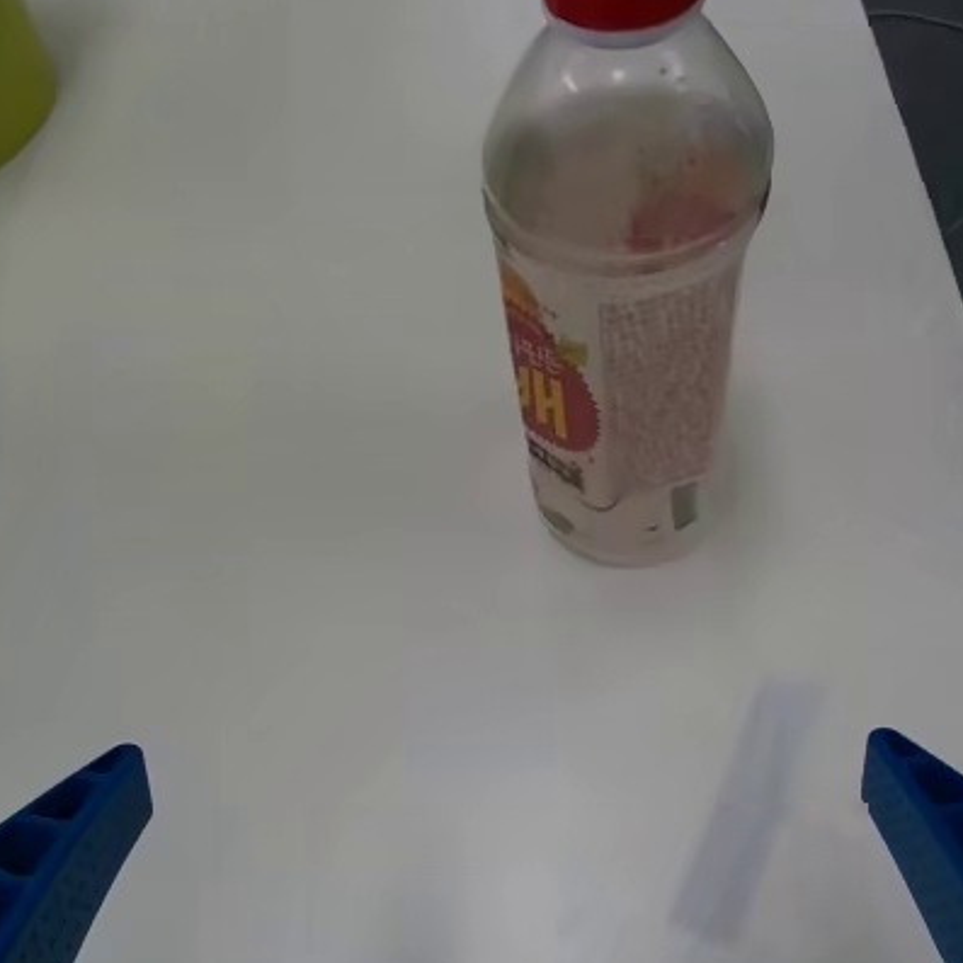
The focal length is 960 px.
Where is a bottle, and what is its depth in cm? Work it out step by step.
Position in the image: (624, 224)
Opposite edges: (484, 166), (759, 225)
Size in pixels = √((759 - 484)² + (225 - 166)²) = 281 px
Actual size ≈ 6.4 cm
Depth = focal length · actual size / size in pixels = 960 · 6.4 / 281 = 21.9 cm
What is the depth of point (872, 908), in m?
0.267
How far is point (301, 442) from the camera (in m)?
0.372
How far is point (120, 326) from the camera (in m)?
0.416
